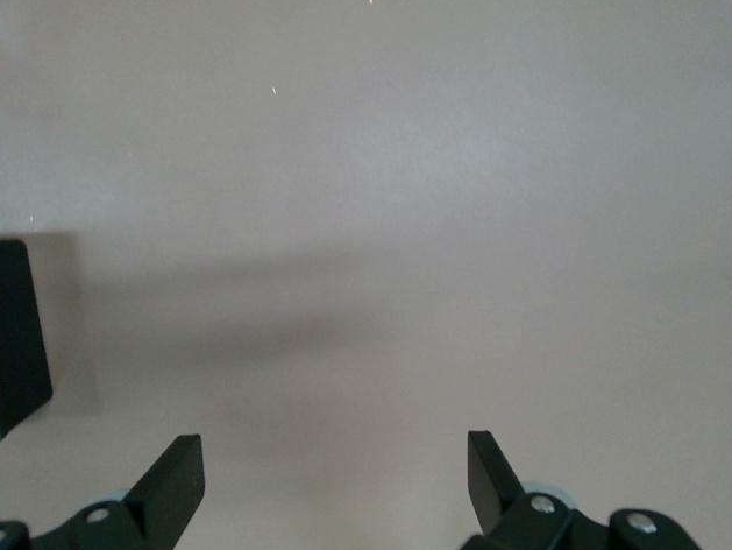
nearer the camera? point (8, 321) or point (558, 470)
Answer in a sentence.
The nearer to the camera, of point (8, 321) and point (558, 470), is point (8, 321).
Need depth of point (566, 428) from the camera. Report lengths in inches. Answer in a sentence.
The estimated depth of point (566, 428) from the camera is 23.8 inches.
Estimate how far from the lens point (276, 328) is. Report lengths in inches. Answer in a sentence.
The depth of point (276, 328) is 23.1 inches.
Determine the distance from point (237, 343) to point (558, 470). Report lengths in inches. Answer in a sentence.
Point (558, 470) lies at a distance from point (237, 343) of about 18.5 inches.
What distance is point (562, 450) from the camera at? Report lengths in inches. Answer in a sentence.
Point (562, 450) has a depth from the camera of 24.0 inches.
I'm wondering how far point (562, 450) is from point (276, 328). Report lengths in inches. Answer in a sentence.
The 3D distance between point (276, 328) and point (562, 450) comes to 16.6 inches.
